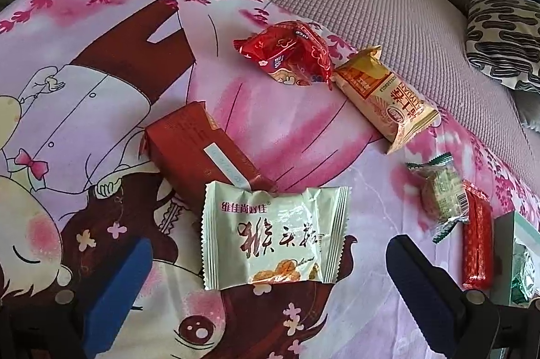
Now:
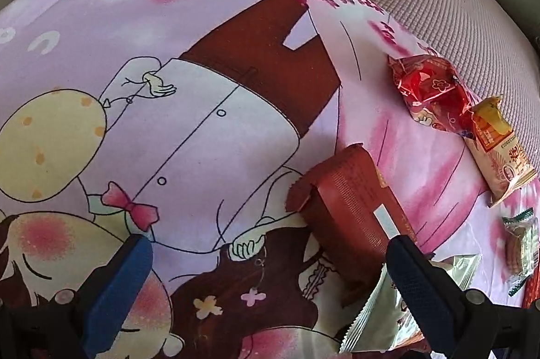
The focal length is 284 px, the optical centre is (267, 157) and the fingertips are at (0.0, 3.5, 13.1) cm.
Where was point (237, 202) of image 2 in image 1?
[101, 154]
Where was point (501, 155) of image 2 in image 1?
[382, 98]
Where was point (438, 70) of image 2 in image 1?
[283, 31]
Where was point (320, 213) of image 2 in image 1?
[158, 156]
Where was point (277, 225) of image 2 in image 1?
[132, 171]
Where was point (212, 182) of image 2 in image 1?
[84, 141]
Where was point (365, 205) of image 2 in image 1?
[195, 144]
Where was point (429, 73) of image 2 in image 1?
[275, 35]
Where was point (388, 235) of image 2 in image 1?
[220, 167]
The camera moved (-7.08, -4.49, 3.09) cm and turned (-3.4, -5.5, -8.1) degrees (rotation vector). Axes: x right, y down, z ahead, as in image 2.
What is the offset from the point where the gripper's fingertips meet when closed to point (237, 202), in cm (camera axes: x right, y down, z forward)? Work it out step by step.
Match in image 1: (101, 154)
Lens distortion: too large to triangulate
Depth by eye: about 13.0 cm
Right of the camera = (x - centre x) * depth / focal length = (237 - 267) * 13.0 / 284 = -1.4 cm
Down from the camera = (y - centre y) * depth / focal length = (202 - 157) * 13.0 / 284 = 2.1 cm
From the fingertips = (right, down, depth) - fingertips = (-1.4, 2.1, 13.0) - (0.0, 3.5, 13.1) = (-1.4, -1.4, -0.1) cm
Between the fingers? maybe
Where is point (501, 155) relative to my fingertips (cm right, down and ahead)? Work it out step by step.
Match in image 1: (382, 98)
Lens distortion: too large to triangulate
Depth by eye: about 17.7 cm
Right of the camera: about 19.5 cm
Down from the camera: about -0.1 cm
From the fingertips = (right, down, depth) - fingertips = (19.5, -0.1, 17.7) - (0.0, 3.5, 13.1) = (19.5, -3.6, 4.6) cm
Between the fingers? no
